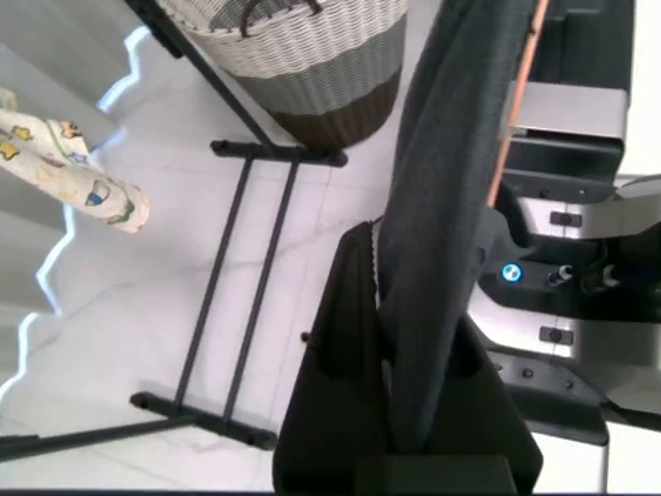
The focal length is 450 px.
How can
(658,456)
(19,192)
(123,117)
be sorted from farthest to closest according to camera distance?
(123,117) > (19,192) > (658,456)

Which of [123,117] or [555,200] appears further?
[123,117]

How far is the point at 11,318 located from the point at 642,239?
4.905ft

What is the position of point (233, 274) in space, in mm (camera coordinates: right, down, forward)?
(-255, 73, 1190)

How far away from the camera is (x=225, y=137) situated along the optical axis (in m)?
1.33

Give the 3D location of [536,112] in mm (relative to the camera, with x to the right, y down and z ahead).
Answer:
(192, -126, 411)

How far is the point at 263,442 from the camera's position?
101.8 cm

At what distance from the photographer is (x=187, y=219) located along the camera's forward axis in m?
1.28

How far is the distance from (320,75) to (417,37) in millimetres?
467

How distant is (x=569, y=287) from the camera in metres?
0.39

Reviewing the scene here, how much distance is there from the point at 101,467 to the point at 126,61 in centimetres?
124.2

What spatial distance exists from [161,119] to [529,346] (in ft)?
4.40

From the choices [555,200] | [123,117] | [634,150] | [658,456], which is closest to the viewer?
[555,200]

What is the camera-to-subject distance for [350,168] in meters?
1.19

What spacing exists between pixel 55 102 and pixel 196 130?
1.258 feet

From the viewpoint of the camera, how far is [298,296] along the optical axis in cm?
112.9

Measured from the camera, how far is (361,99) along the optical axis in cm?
103.6

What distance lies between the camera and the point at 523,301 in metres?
0.39

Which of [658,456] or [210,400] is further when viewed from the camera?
[210,400]

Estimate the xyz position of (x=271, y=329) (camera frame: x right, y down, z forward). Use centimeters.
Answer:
(-14.5, 20.7, 112.2)

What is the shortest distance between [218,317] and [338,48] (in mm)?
712

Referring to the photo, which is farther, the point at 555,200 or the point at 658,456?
the point at 658,456

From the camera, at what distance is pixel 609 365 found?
346 mm
